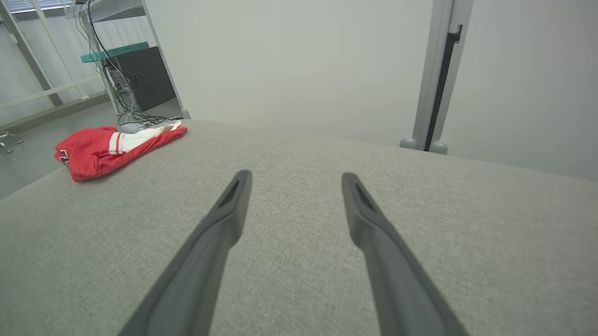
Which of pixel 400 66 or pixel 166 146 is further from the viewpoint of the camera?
pixel 400 66

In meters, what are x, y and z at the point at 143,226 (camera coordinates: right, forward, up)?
(-0.167, 0.245, -0.067)

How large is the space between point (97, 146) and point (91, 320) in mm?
303

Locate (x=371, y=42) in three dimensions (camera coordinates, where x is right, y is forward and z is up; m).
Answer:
(0.172, 0.523, 0.284)

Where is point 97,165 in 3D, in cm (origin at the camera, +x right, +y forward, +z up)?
(-29.6, 33.2, -0.1)

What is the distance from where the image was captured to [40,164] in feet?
4.520

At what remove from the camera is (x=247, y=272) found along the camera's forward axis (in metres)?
0.184

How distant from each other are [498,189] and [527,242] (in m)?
0.081

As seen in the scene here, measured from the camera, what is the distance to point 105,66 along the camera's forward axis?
5.685 ft

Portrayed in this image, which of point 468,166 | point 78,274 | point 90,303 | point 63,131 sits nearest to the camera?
point 90,303

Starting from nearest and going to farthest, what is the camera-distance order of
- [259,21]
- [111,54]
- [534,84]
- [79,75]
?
1. [534,84]
2. [259,21]
3. [111,54]
4. [79,75]

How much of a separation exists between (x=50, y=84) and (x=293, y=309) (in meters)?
3.290

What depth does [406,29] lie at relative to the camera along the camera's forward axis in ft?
1.559

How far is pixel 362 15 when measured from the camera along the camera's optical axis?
0.504m

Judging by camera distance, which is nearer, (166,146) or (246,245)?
(246,245)

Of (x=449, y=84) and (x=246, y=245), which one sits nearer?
(x=246, y=245)

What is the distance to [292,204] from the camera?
0.801 ft

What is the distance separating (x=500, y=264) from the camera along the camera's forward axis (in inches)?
6.50

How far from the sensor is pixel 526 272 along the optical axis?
15.7 centimetres

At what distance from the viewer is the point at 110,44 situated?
2178mm

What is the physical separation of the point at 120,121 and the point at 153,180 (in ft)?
6.625

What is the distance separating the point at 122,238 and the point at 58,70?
3.117 metres

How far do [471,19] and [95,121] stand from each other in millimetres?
2577
